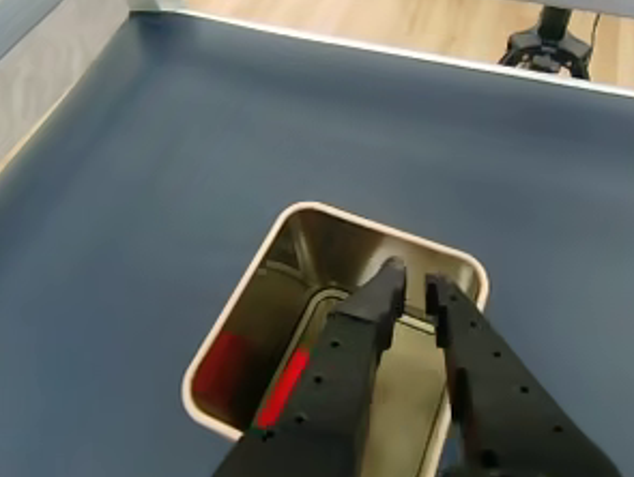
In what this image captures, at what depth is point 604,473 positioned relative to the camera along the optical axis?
0.272 ft

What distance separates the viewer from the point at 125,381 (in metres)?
0.305

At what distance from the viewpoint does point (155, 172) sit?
37.0 cm

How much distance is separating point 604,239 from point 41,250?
0.338 metres

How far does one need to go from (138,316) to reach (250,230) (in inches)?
2.99

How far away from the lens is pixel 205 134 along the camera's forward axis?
0.380m

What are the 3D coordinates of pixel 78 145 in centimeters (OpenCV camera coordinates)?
(-16.4, -6.7, 39.0)

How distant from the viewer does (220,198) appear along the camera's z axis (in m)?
0.351

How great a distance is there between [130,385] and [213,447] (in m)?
0.057

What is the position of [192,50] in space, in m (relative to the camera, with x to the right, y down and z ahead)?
(-0.099, -0.151, 0.423)

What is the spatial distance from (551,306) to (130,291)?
0.781ft

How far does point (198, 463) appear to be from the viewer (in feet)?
0.918

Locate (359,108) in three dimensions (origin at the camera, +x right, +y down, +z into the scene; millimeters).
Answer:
(31, -93, 370)

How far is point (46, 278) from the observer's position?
0.342 m

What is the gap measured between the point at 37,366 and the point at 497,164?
287 millimetres

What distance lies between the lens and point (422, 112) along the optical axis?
359 millimetres

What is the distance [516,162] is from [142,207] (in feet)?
0.799

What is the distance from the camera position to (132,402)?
0.299 metres
